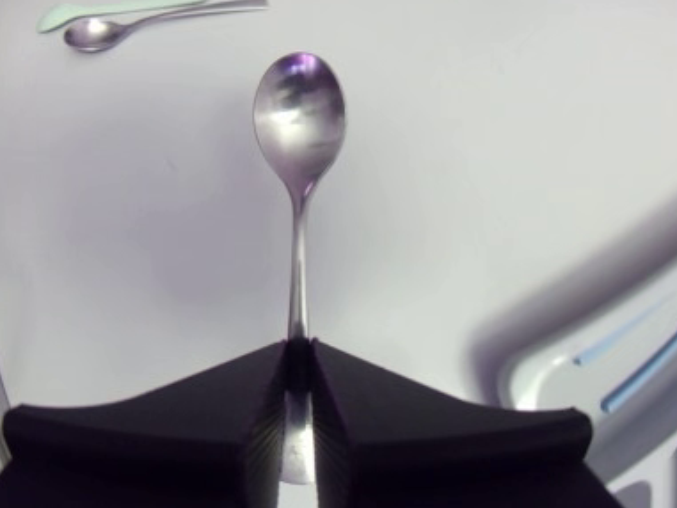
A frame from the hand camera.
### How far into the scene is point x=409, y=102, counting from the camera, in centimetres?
20.1 cm

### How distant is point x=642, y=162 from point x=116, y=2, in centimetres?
36.8 cm

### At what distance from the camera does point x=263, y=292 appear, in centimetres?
18.2 cm

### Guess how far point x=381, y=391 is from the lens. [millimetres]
66 mm

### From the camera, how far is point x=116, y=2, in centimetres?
20.4 cm

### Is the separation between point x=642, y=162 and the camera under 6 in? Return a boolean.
False

